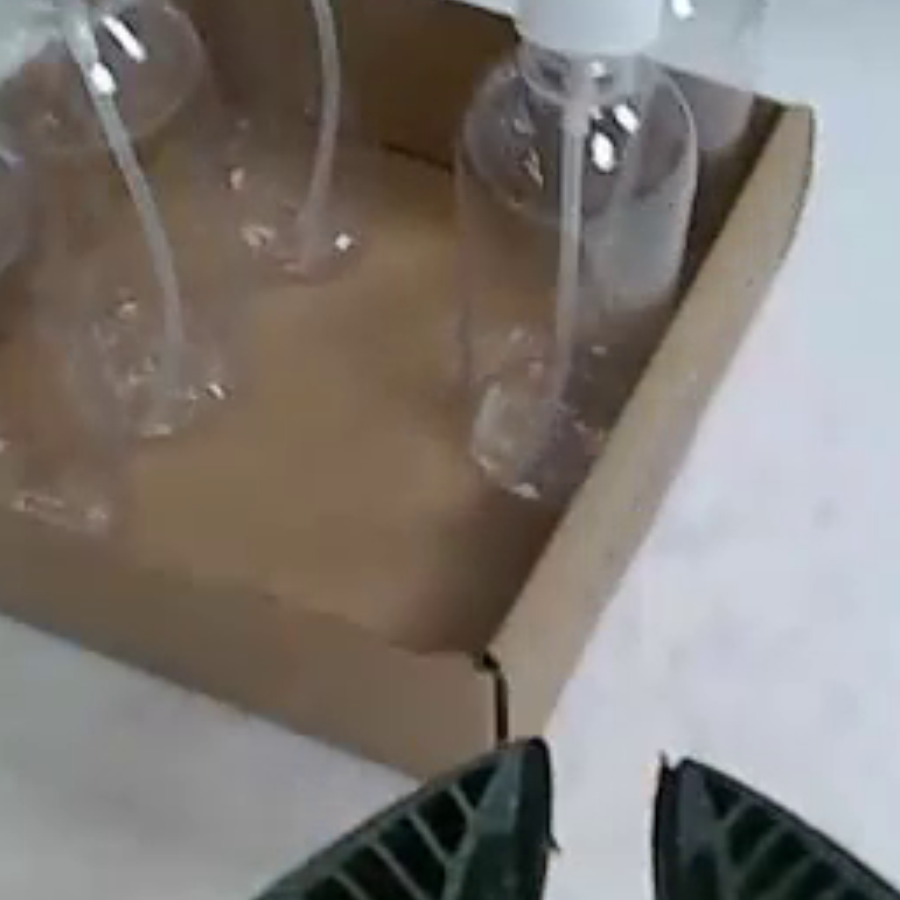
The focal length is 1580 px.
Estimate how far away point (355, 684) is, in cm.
28.1
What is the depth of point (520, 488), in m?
0.332
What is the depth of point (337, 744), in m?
0.304
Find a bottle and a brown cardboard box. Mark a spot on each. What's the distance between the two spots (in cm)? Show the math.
Bottle: at (576, 162), depth ≈ 26.0 cm
Brown cardboard box: at (316, 565), depth ≈ 32.2 cm
Difference across the image ≈ 8.7 cm
Depth difference = 32.2 − 26.0 = 6.2 cm
Total distance = √(difference across the image² + depth difference²) = √(8.7² + 6.2²) = 10.7 cm
